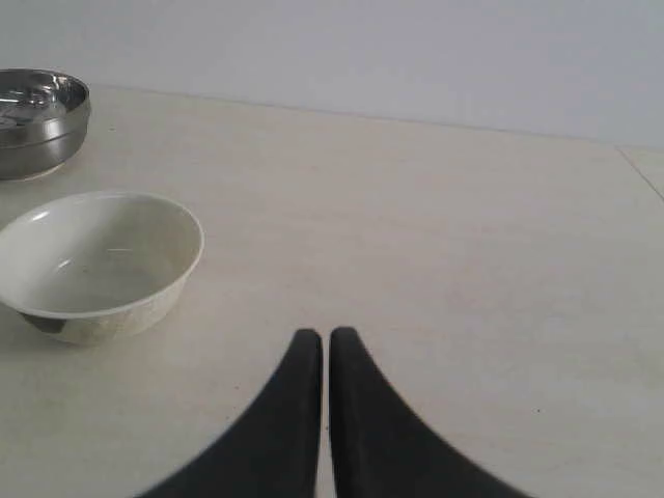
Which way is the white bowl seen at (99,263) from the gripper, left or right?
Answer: left
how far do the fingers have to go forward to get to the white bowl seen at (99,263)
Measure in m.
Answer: 0.252 m
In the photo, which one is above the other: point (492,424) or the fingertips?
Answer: the fingertips
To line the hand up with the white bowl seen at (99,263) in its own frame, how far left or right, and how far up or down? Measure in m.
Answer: left: 0.170 m; down: 0.088 m
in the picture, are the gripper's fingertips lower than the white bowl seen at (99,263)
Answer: yes
